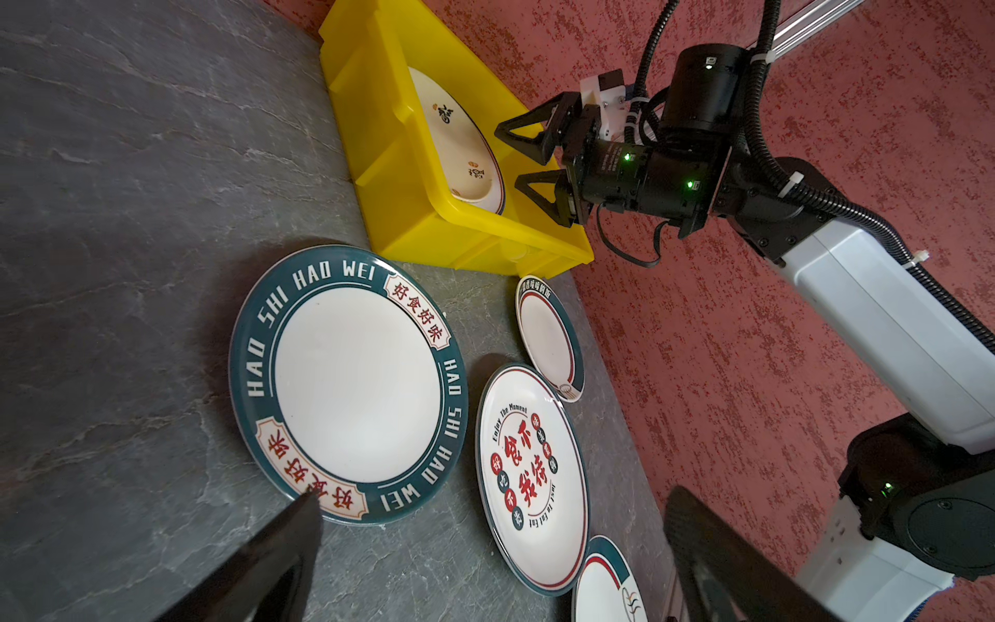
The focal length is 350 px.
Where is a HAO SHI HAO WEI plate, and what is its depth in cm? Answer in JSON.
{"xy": [347, 374], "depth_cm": 24.4}
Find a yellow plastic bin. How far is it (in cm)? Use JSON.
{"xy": [381, 37], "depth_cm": 27.1}
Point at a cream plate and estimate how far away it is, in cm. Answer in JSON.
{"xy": [606, 592], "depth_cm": 40.3}
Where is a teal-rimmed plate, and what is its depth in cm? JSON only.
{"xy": [547, 331], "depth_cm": 53.4}
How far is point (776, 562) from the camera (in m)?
0.619
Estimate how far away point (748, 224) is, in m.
0.270
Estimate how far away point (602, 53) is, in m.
0.535
